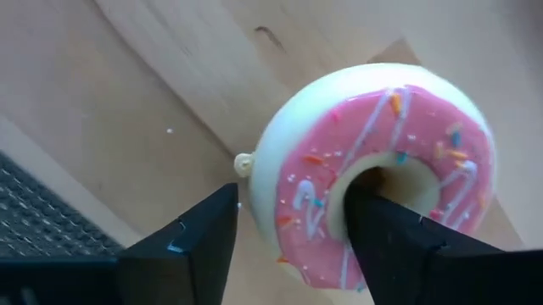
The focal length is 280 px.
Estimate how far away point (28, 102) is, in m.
0.10
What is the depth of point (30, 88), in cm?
9.9
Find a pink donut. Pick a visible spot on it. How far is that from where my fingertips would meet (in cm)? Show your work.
Where the fingertips would meet: at (297, 199), depth ≈ 10.9 cm
Pink donut: at (394, 128), depth ≈ 7.8 cm
Ahead = object depth - fingertip depth = 7.8 - 10.9 = -3.1 cm
Right of the fingertips ≈ 2.5 cm
Down from the fingertips ≈ -2.5 cm
Straight-line distance = sqrt(ahead^2 + right^2 + down^2) = sqrt((-3.1)^2 + 2.5^2 + (-2.5)^2) = 4.7 cm
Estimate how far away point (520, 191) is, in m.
0.12
